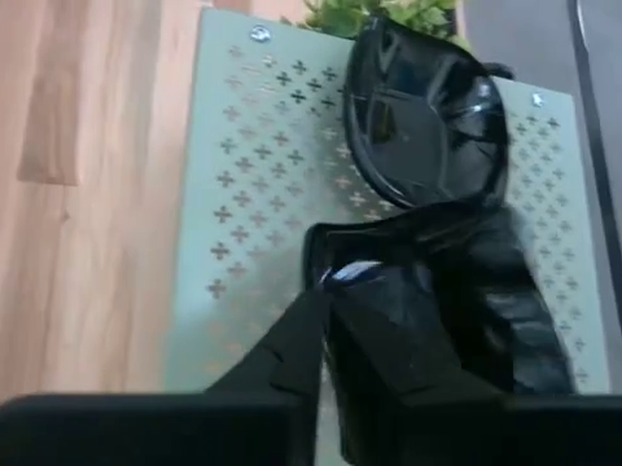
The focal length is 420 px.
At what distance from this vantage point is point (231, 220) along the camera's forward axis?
7.11 inches

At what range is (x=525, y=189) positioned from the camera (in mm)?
240

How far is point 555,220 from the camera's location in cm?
24.2

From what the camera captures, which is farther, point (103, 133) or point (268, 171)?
point (103, 133)

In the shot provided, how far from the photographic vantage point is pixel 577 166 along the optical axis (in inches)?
10.21

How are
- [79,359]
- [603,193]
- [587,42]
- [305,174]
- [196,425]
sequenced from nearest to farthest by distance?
[196,425] < [305,174] < [79,359] < [603,193] < [587,42]

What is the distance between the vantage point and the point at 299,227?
191 mm

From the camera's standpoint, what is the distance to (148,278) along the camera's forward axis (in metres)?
0.30

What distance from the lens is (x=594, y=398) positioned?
0.122 feet

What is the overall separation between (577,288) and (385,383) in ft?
0.71

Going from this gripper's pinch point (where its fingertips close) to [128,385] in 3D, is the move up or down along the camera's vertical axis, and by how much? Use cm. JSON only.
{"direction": "down", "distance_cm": 8.6}

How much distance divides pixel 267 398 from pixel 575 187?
27.3cm

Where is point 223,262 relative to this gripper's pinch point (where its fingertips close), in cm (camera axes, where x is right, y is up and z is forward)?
(-4.1, 0.8, 6.6)

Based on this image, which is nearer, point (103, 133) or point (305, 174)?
point (305, 174)

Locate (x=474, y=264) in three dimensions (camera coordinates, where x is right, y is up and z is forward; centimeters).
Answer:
(5.7, -1.1, 15.2)

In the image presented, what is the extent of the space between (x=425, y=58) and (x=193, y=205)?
0.13 metres

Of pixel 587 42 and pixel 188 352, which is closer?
pixel 188 352

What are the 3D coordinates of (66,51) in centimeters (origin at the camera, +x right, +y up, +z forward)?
(-19.3, 14.4, 32.1)

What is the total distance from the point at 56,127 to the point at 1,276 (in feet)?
0.38

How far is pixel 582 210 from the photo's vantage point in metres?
0.25

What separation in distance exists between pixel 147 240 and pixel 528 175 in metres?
0.26

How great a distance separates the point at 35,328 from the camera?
0.894ft

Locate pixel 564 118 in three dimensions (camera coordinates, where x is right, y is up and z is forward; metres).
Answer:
(0.153, 0.070, 0.265)

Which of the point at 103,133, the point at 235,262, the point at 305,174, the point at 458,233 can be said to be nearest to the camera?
the point at 458,233

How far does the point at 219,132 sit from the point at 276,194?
0.124 ft

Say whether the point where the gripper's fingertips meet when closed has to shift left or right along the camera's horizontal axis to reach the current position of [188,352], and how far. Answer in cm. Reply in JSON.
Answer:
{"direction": "left", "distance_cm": 5.2}

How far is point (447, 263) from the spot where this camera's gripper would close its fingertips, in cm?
6.2
